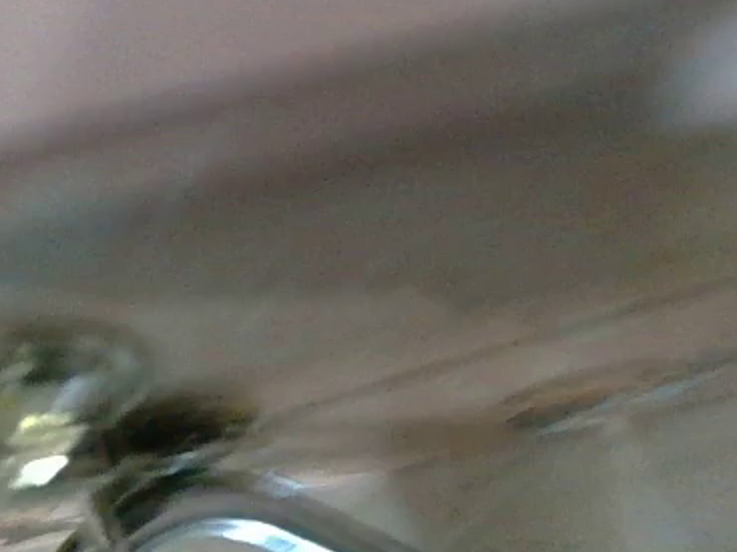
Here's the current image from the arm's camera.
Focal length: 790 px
Determine the distance from the surface at (725, 400) to the surface at (675, 536). Tell me briefly.
Answer: Looks like 1.9 cm.
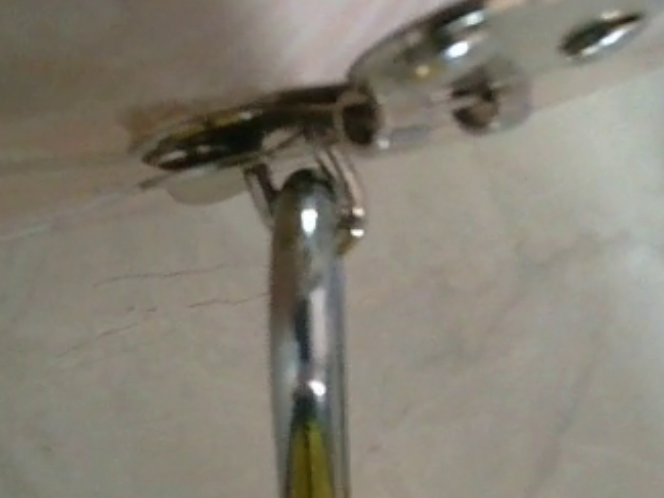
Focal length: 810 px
Determine the distance from the surface at (412, 496) to the padlock at (314, 394). Tell me briefly.
Answer: Looks like 7.6 cm.
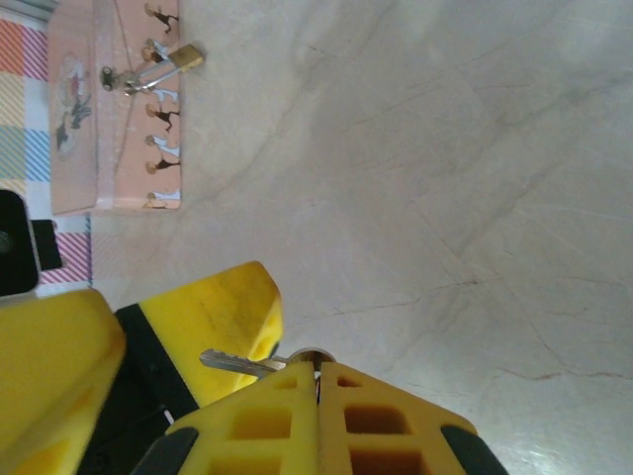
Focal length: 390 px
Determine the distance from the brass padlock at (178, 61) to the pink box at (99, 110). Tell me briefly.
Answer: Looks like 9.1 cm.
